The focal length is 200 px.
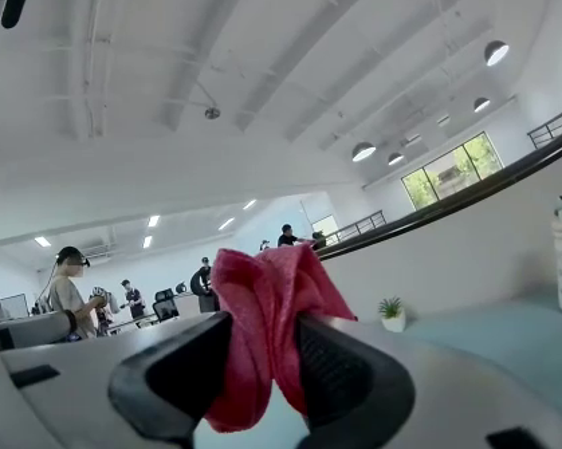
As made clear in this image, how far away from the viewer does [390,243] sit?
1.651ft

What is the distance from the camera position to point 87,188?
1.889m

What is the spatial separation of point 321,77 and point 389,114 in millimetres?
2791

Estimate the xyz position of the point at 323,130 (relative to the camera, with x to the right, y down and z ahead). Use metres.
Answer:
(1.144, -2.418, 4.917)

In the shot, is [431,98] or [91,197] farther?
[431,98]

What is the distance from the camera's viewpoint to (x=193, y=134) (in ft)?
10.137

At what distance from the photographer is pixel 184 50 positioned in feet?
5.732

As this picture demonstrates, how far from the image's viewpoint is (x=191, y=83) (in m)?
2.154

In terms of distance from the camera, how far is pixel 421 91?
4.180 meters

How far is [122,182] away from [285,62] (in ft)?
10.041

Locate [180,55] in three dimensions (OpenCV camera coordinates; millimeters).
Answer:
(-1187, -2043, 1806)

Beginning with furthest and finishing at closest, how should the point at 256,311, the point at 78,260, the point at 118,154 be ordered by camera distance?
1. the point at 118,154
2. the point at 78,260
3. the point at 256,311

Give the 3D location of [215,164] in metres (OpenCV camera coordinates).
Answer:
(-1.127, -1.037, 3.275)

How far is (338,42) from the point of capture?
2.558 metres

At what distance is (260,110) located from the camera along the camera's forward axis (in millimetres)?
3440

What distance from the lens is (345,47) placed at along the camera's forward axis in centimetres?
271.4

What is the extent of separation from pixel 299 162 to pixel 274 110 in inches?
58.00

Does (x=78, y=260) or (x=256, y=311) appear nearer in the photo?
(x=256, y=311)

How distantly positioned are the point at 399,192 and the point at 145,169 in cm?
665.5

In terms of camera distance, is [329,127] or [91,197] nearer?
[91,197]

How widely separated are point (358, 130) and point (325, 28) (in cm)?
337.6

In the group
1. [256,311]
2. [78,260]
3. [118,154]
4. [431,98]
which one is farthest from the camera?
[431,98]

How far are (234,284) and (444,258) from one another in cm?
52.9
